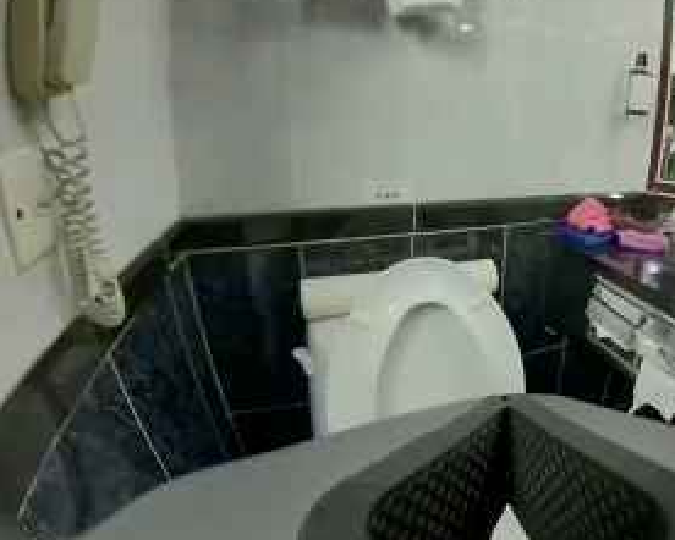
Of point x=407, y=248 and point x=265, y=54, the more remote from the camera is point x=407, y=248.
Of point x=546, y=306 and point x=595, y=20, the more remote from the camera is point x=546, y=306.
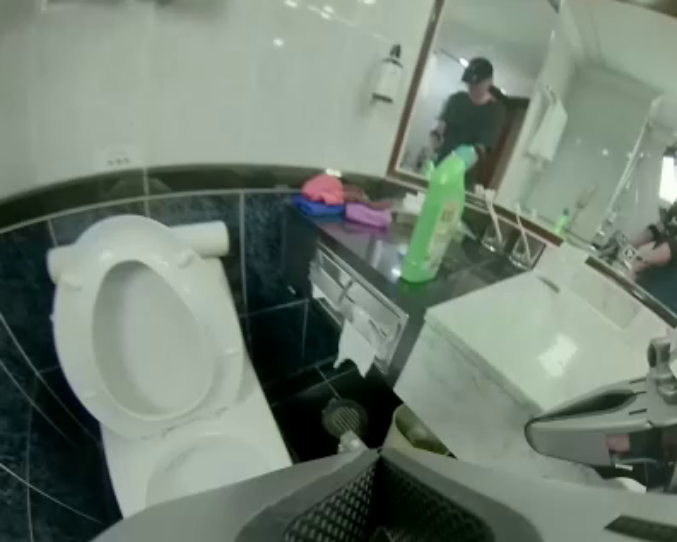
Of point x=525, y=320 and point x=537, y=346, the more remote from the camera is point x=525, y=320.
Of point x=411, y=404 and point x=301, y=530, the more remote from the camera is point x=411, y=404.
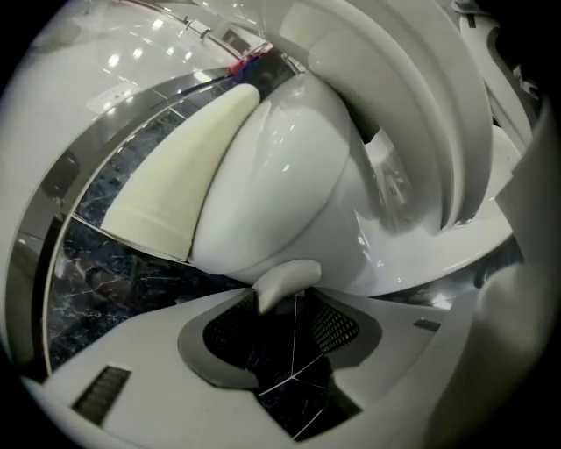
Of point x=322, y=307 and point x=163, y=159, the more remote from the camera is point x=163, y=159.
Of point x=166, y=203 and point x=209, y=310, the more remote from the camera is point x=166, y=203.
